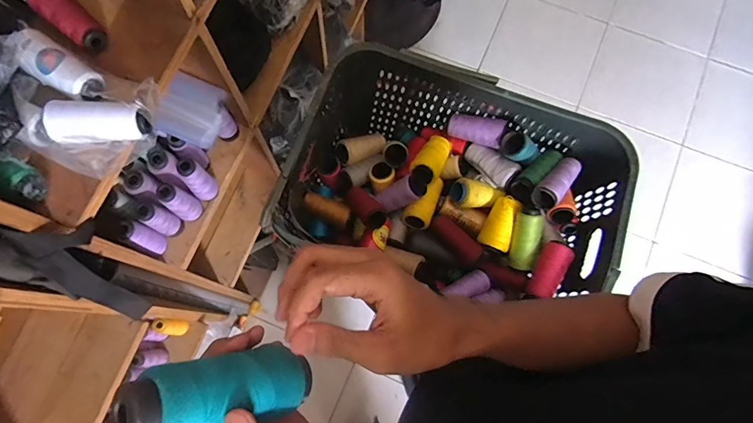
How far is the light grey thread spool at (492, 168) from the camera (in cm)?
78.4
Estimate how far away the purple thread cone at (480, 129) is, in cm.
79.6
